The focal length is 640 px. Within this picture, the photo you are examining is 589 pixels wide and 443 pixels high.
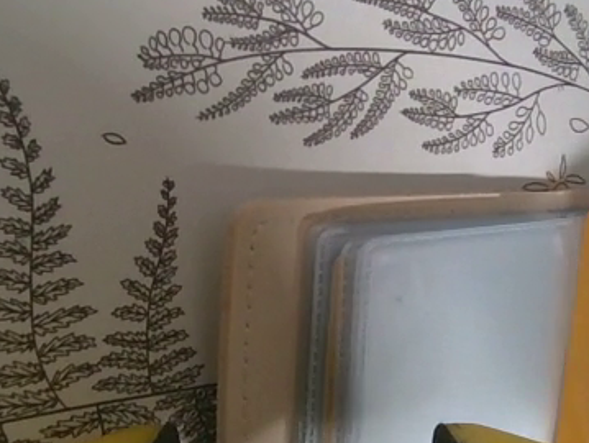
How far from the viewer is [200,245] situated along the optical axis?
3.92 inches

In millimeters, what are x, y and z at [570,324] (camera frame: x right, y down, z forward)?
(60, 22, 139)

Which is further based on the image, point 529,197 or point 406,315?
point 529,197

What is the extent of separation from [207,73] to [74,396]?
5.2 cm

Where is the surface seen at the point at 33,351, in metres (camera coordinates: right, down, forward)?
(-0.037, 0.018, 0.089)

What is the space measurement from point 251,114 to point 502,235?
0.06m

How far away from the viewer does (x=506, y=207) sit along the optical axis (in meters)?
0.13

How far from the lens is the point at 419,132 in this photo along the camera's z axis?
118mm

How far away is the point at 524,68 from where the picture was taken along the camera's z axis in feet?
0.42

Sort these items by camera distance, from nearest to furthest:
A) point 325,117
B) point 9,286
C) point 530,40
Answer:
point 9,286 < point 325,117 < point 530,40

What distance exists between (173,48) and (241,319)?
0.141 ft

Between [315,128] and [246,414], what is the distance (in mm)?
48

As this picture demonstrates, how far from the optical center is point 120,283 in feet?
0.31

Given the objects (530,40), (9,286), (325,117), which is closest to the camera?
(9,286)

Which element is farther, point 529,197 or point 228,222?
point 529,197

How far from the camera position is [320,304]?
107 millimetres

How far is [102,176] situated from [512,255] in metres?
0.08

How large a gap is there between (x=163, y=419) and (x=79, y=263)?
2.9cm

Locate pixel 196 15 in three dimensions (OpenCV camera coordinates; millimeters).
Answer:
(-15, -30, 94)

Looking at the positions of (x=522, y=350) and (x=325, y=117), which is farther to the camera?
(x=522, y=350)

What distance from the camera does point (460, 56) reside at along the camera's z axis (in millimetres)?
121

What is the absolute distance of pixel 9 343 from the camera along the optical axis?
88mm

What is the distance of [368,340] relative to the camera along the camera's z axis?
0.11m
